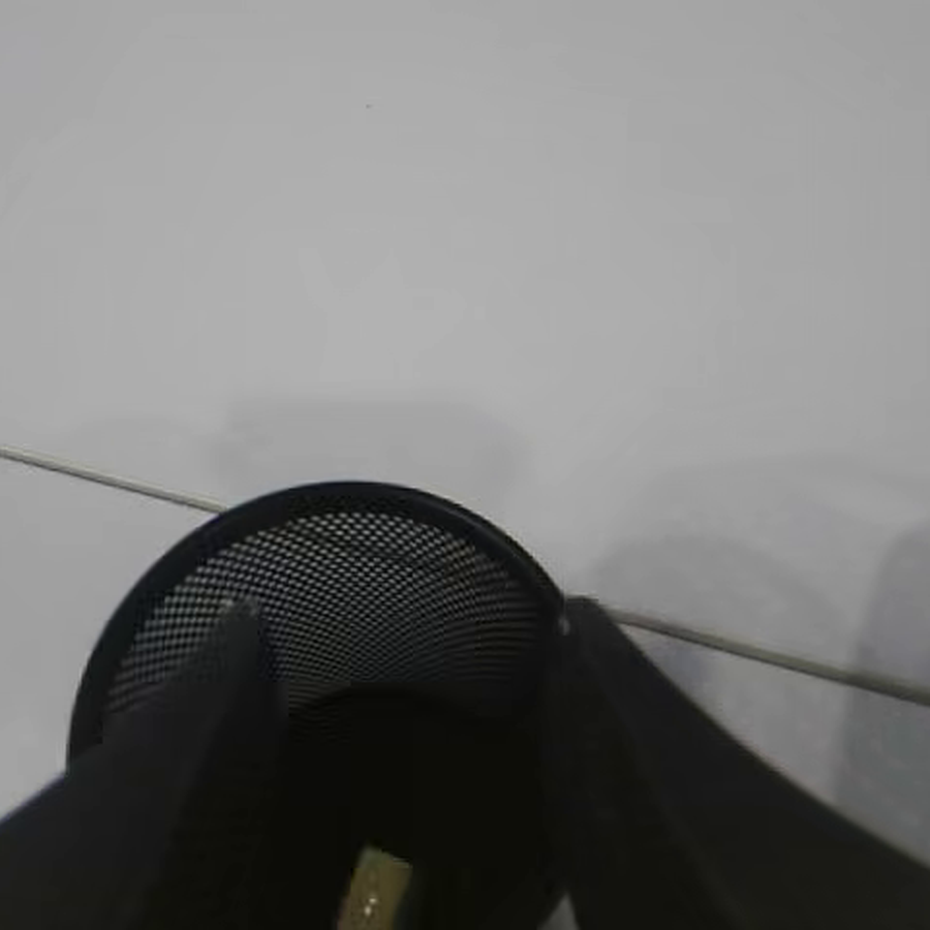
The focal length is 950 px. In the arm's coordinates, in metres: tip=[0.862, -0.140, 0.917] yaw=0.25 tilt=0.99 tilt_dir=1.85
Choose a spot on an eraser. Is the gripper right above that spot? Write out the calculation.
Eraser: at (384, 892)
Going straight down, the gripper lands at: (423, 818)
Offset right in the picture ≈ -0.009 m
Offset up in the picture ≈ -0.018 m
Picture right, in the arm's axes = (cos(yaw), sin(yaw)) = (cos(0.25), sin(0.25)) = (0.969, 0.247)
Picture up, in the arm's axes = (-sin(yaw), cos(yaw)) = (-0.247, 0.969)
Move = offset right * picture right + offset up * picture up = -0.009 * (0.969, 0.247) + (-0.018) * (-0.247, 0.969) = (-0.004, -0.020) m
Target = tip + move = (0.862, -0.140) + (-0.004, -0.020) = (0.858, -0.160) m
Length of the move = sqrt((-0.004)^2 + (-0.020)^2) = 0.02040 m
Lined up (within 0.02 m)? 0.02040 >= 0.02, so no
